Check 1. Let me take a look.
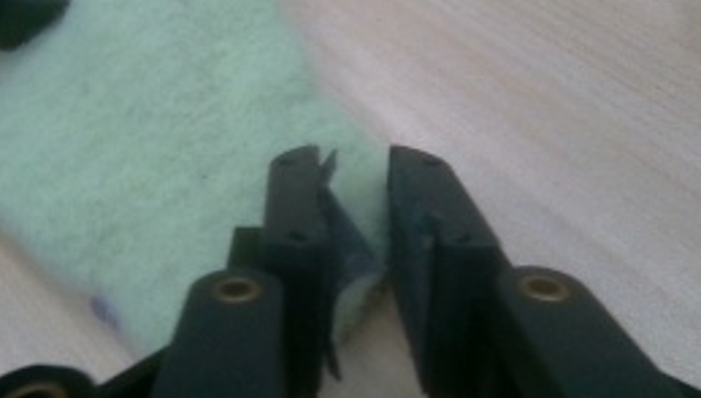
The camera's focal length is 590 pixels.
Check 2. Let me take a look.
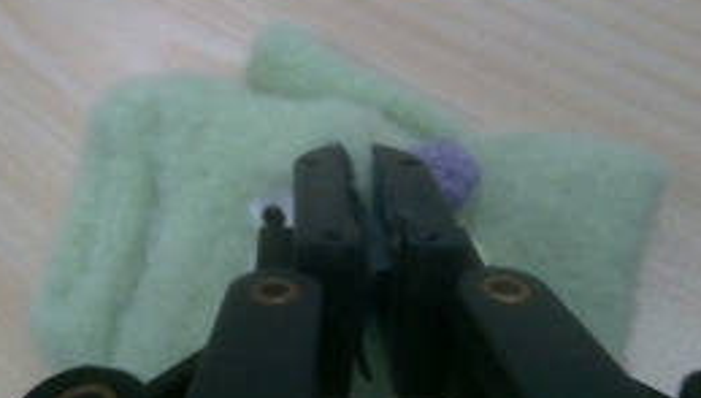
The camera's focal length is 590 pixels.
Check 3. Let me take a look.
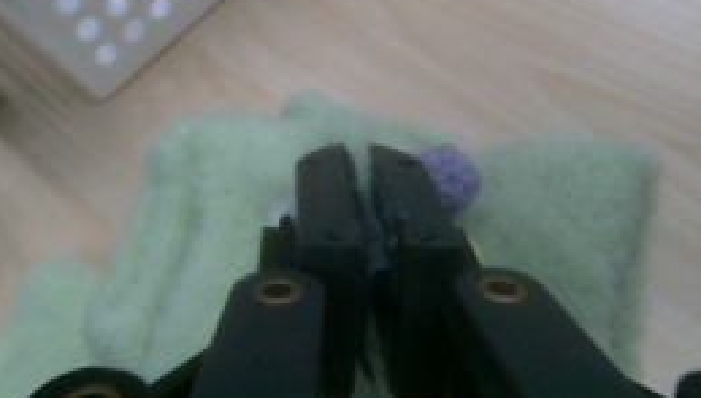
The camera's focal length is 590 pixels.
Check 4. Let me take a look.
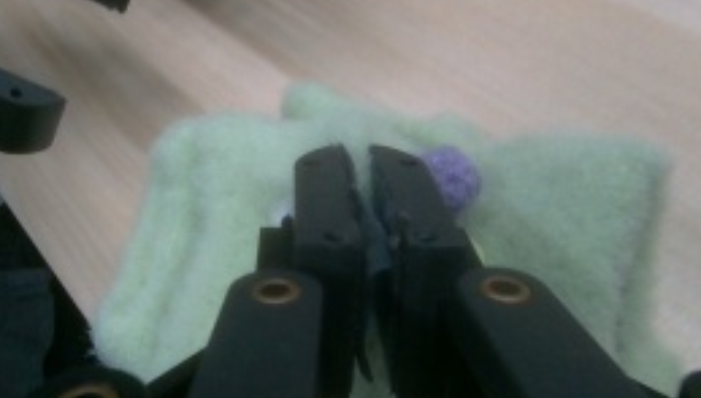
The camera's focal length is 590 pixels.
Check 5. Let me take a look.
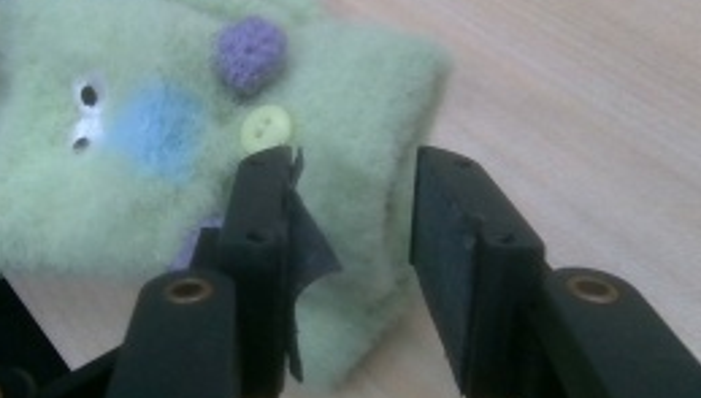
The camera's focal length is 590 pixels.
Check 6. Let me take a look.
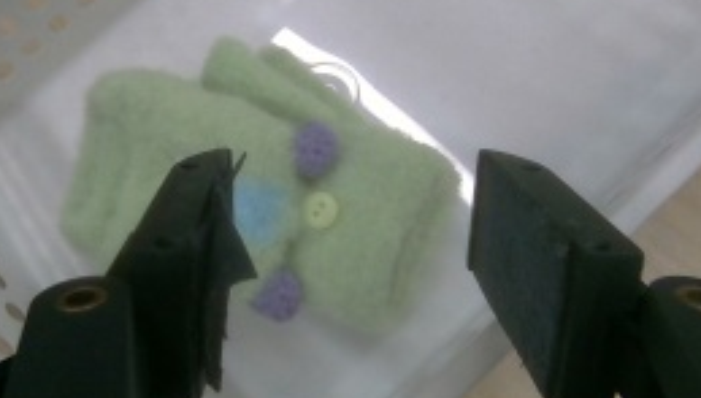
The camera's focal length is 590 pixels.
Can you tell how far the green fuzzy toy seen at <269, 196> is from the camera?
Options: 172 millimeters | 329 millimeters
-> 172 millimeters
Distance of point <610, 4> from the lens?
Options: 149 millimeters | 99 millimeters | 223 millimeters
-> 223 millimeters
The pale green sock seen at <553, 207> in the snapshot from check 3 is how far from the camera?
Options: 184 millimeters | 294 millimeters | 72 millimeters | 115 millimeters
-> 184 millimeters
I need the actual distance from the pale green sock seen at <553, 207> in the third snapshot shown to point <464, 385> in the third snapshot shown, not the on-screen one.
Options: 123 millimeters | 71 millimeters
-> 123 millimeters
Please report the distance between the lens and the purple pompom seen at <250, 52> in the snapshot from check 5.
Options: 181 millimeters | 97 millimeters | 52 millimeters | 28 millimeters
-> 97 millimeters
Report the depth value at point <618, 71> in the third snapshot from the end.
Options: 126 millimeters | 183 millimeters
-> 183 millimeters
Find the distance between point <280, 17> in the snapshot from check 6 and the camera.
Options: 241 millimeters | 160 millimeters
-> 241 millimeters
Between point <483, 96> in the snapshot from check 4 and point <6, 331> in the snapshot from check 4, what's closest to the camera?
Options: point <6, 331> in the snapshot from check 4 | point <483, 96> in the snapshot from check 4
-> point <483, 96> in the snapshot from check 4
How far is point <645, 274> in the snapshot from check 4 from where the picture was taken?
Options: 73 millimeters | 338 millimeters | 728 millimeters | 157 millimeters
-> 157 millimeters
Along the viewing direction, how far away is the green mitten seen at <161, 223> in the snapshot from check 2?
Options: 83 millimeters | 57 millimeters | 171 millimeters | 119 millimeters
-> 119 millimeters
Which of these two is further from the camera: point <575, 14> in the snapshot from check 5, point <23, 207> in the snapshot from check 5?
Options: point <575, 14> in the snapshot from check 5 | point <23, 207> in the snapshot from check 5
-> point <575, 14> in the snapshot from check 5
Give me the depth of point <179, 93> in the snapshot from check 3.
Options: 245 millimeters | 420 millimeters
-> 245 millimeters
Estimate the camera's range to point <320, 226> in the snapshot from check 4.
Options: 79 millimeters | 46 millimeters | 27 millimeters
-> 79 millimeters
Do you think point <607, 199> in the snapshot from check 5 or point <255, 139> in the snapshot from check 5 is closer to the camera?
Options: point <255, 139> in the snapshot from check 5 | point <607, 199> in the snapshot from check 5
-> point <255, 139> in the snapshot from check 5
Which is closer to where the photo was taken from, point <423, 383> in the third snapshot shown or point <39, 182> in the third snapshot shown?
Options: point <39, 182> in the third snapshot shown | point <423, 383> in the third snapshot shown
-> point <423, 383> in the third snapshot shown
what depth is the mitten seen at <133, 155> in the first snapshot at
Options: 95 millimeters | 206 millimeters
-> 95 millimeters
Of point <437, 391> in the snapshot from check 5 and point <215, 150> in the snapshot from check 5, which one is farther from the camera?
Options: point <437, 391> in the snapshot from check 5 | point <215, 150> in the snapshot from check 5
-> point <437, 391> in the snapshot from check 5
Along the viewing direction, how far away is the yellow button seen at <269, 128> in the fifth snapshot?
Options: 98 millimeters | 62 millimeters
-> 98 millimeters
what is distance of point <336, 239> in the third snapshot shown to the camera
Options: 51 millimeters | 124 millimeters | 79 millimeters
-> 79 millimeters
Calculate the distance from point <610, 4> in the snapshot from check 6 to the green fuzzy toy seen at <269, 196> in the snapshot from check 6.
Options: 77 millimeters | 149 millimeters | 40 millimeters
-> 149 millimeters
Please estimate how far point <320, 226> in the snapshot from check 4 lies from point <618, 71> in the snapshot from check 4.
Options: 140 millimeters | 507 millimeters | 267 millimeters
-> 140 millimeters
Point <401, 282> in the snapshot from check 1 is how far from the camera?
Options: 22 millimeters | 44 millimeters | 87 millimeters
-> 87 millimeters
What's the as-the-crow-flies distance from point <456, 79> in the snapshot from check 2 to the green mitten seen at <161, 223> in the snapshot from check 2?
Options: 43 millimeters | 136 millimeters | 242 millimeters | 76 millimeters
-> 76 millimeters
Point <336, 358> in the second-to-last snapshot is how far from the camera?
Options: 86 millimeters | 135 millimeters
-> 135 millimeters
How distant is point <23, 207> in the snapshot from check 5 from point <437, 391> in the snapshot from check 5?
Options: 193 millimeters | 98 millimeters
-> 98 millimeters
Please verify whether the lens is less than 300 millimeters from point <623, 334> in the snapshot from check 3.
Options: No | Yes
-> Yes
